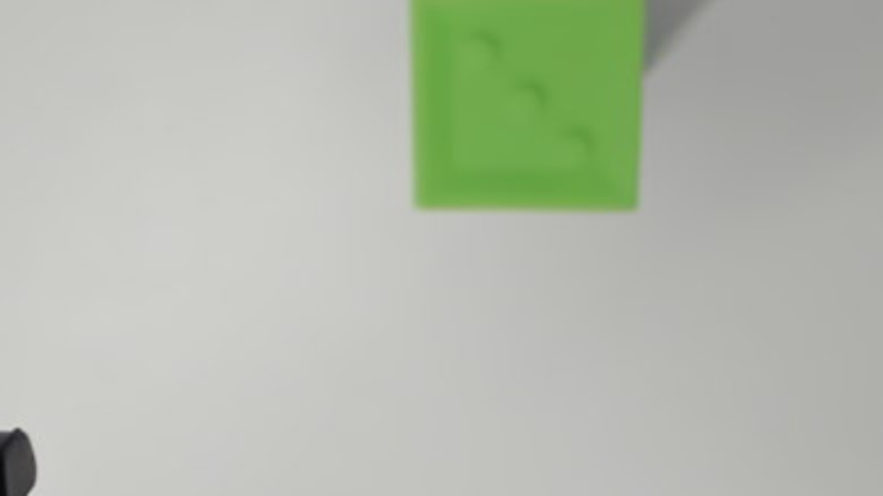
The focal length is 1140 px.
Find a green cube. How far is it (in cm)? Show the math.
Position in the image: (526, 41)
Endpoints: (415, 82), (639, 82)
Apparent span = 639 - 415 = 224 px
True span ≈ 5.2 cm
Depth = focal length · true span / apparent span = 1140 · 5.2 / 224 = 26.5 cm
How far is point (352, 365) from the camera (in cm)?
40.4
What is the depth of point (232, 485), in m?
0.419
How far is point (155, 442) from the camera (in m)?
0.414
